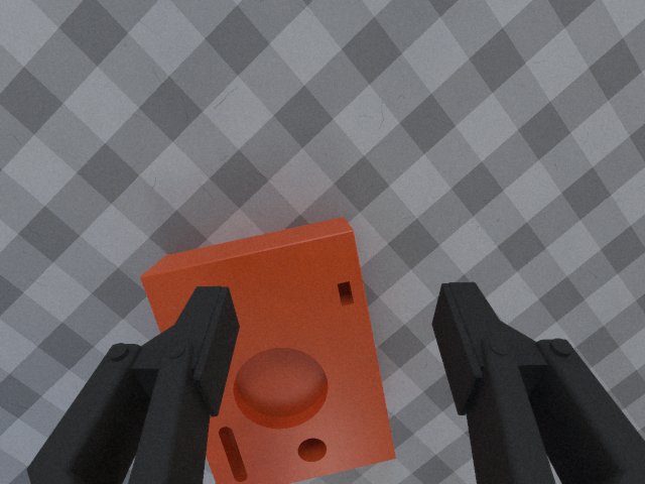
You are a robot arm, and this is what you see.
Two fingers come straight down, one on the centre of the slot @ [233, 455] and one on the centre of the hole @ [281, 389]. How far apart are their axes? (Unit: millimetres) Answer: 41 millimeters
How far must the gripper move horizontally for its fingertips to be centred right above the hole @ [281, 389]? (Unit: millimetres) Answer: 58 millimeters
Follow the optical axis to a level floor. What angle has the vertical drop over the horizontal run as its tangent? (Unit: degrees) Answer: 75°
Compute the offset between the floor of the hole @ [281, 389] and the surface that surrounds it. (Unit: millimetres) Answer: 8 millimeters
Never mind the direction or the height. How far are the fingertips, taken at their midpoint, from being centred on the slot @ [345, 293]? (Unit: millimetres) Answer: 12 millimeters
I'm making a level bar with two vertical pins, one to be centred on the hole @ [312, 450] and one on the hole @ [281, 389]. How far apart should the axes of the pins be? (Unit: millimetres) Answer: 37 millimeters
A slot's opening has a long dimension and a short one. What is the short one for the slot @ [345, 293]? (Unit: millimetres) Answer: 5 millimeters
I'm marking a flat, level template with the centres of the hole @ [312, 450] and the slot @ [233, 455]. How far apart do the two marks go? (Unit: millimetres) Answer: 37 millimeters
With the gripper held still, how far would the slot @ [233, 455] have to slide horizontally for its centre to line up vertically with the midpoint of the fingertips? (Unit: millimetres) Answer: 99 millimeters
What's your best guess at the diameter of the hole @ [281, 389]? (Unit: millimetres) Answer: 42 millimeters
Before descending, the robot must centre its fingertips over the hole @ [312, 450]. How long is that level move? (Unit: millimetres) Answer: 89 millimeters
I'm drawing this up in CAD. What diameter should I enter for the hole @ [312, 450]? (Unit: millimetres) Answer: 14 millimeters
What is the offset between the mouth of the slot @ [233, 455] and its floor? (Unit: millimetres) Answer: 11 millimeters
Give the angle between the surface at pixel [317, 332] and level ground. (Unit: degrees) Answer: 0°
